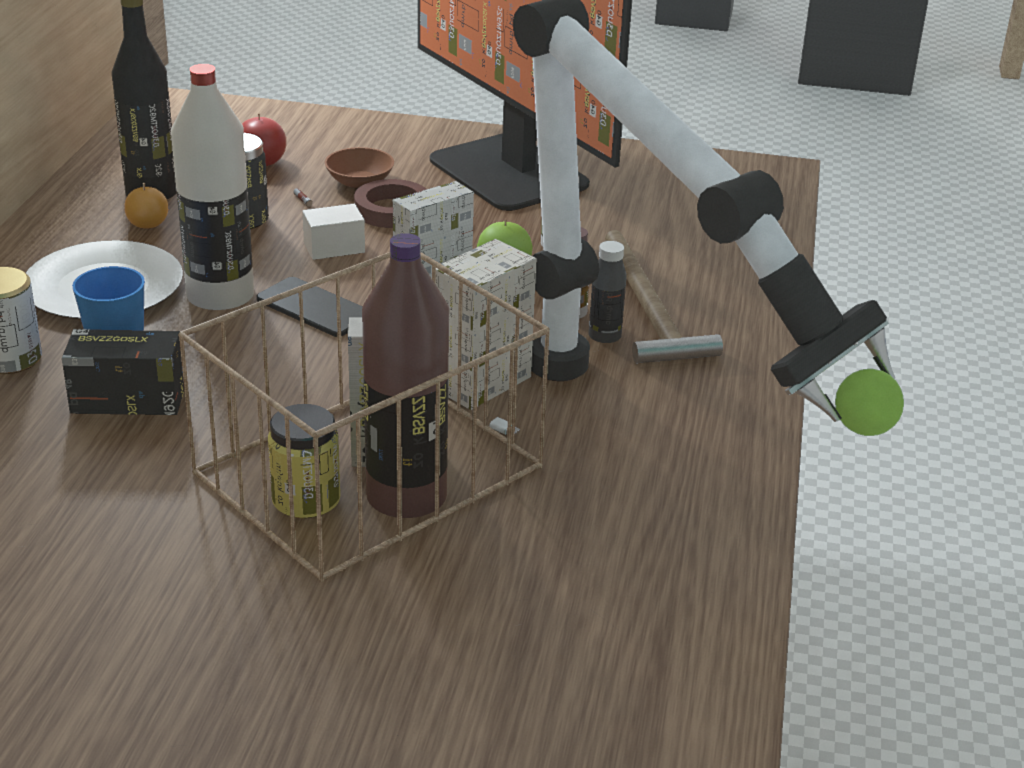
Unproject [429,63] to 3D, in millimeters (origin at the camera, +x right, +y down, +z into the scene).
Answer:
(-243, -945, 4570)

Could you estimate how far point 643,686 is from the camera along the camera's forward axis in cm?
145.5

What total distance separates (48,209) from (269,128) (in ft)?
1.128

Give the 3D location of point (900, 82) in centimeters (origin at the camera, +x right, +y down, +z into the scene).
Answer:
(111.9, -86.8, 446.5)

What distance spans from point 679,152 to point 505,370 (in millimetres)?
407

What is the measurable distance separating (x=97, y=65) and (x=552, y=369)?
1.001 metres

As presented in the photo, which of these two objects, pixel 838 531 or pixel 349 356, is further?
pixel 838 531

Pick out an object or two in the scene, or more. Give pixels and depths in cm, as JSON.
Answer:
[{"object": "bowl", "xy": [359, 165], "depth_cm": 235.3}, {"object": "hammer", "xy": [661, 319], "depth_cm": 197.2}]

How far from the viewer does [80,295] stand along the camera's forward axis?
5.916ft

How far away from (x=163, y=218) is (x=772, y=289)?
100.1 cm

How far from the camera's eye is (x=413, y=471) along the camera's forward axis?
1622 mm

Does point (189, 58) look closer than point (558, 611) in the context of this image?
No

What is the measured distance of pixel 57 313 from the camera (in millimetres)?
1954

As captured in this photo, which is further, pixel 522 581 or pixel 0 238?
pixel 0 238

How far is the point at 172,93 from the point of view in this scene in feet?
8.473

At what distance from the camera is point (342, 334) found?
6.413ft

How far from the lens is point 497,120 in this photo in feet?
13.914

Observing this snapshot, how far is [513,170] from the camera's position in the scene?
2356mm
